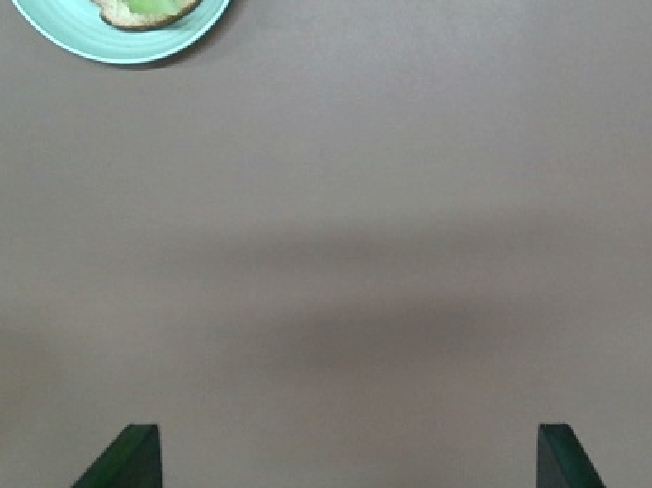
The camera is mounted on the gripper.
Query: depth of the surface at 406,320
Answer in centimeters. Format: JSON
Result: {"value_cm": 57.0}
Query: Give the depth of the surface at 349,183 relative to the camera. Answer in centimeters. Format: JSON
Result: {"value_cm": 54.7}
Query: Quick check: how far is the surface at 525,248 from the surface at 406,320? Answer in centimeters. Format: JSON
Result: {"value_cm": 12.2}
